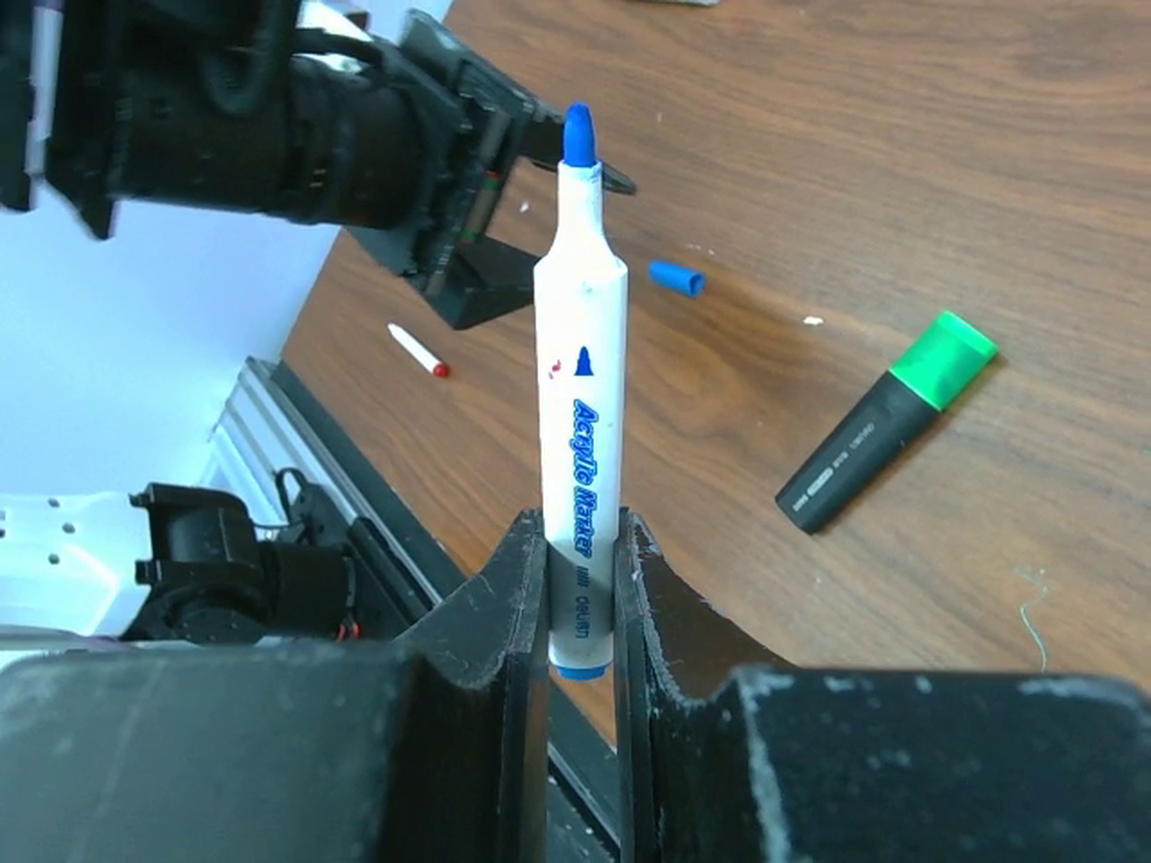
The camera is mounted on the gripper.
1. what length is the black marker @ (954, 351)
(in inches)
4.1 inches.
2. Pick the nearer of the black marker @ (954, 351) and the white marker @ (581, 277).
The white marker.
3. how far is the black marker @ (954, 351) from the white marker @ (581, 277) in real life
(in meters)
0.230 meters.
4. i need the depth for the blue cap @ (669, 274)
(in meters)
0.375 meters.
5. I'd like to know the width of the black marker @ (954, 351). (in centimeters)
2.5 centimeters.
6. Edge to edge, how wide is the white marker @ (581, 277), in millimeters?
12 millimeters.
